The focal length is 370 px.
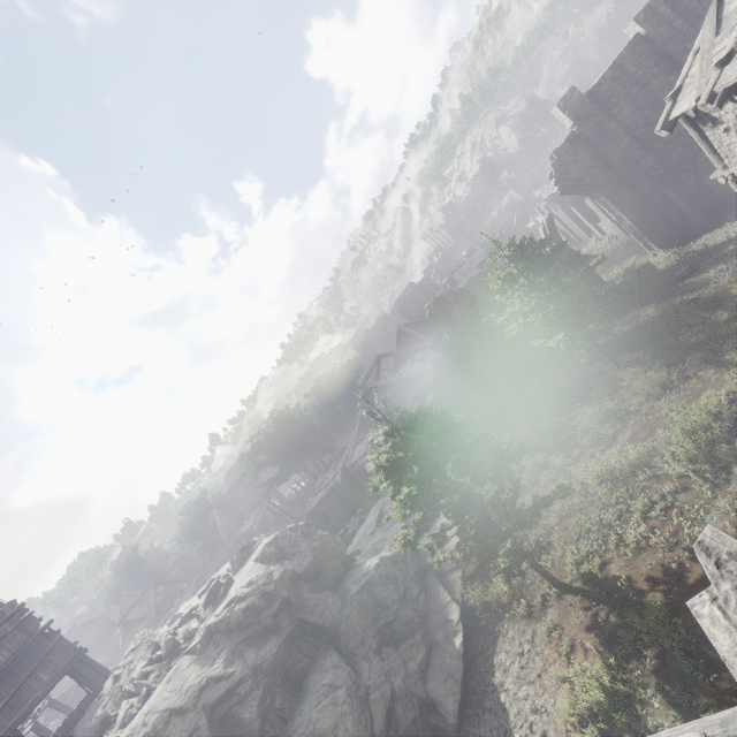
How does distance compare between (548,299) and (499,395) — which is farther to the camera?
(499,395)

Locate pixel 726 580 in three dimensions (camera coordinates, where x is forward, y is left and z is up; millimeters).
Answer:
(2928, -2841, -1688)

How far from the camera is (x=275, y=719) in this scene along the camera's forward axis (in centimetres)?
1105

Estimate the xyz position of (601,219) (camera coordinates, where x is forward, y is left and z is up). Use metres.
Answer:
(33.66, -21.30, 13.62)

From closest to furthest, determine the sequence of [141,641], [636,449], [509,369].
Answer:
1. [636,449]
2. [141,641]
3. [509,369]

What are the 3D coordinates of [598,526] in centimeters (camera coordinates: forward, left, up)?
(1178, -734, -506)

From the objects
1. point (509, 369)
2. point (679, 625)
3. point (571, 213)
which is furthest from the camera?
point (571, 213)

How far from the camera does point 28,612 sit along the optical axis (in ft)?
56.2

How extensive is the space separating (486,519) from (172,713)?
35.8ft

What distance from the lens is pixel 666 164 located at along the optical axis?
2212cm

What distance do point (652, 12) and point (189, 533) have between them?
63.5 meters

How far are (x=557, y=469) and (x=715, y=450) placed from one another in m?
5.87

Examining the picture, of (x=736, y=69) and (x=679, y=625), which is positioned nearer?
(x=679, y=625)

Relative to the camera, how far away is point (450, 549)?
1485 centimetres

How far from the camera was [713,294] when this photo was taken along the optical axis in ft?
54.1

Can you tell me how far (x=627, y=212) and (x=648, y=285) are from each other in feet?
16.4

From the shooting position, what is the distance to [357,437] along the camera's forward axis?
27.6 m

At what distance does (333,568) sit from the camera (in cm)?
1566

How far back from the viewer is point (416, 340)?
38.2 metres

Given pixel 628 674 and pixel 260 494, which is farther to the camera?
pixel 260 494

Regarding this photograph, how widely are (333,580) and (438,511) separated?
699 cm

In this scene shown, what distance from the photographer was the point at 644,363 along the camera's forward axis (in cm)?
1580

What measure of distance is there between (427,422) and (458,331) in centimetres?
1674
